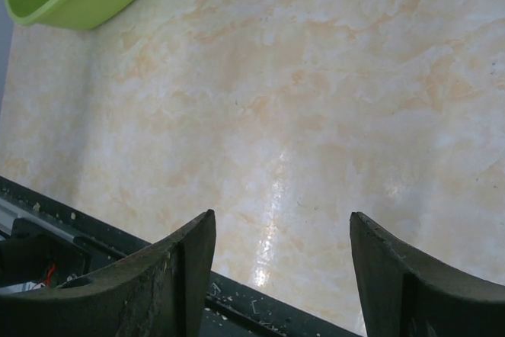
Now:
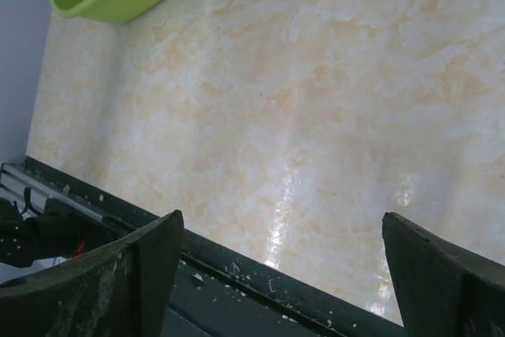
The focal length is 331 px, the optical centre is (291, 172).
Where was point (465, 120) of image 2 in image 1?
[453, 126]
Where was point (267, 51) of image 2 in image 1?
[241, 56]
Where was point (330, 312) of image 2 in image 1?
[318, 335]
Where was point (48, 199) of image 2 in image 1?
[16, 219]
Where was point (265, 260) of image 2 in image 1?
[246, 281]
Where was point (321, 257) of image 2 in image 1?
[305, 276]
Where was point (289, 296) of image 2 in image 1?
[273, 319]
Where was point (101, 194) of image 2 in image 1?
[73, 213]
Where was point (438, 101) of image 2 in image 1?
[424, 106]
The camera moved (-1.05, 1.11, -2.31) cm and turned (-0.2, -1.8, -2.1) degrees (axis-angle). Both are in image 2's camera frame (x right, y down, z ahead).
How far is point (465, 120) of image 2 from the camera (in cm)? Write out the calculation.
In image 1: (453, 126)
Lens distortion: small
Corrected for the turn = (453, 126) rotated by (0.2, 1.8, 2.1) degrees = (468, 130)
Parallax in y = 130 - 120 = 10 px
Pixels from centre = 130 - 172 = -42 px
Depth = (focal length * move down - pixels from centre * move ahead) / parallax = (331 * 1.11 - (-42) * (-2.31)) / 10 = (367.41 - 97.02) / 10 = 270.39 / 10 = 27.0 cm
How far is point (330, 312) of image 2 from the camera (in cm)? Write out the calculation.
In image 1: (318, 335)
Lens distortion: small
Corrected for the turn = (318, 335) rotated by (0.2, 1.8, 2.1) degrees = (322, 335)
Parallax in y = 335 - 312 = 23 px
Pixels from centre = 335 - 172 = 163 px
Depth = (focal length * move down - pixels from centre * move ahead) / parallax = (331 * 1.11 - 163 * (-2.31)) / 23 = (367.41 - (-376.53)) / 23 = 743.94 / 23 = 32.3 cm
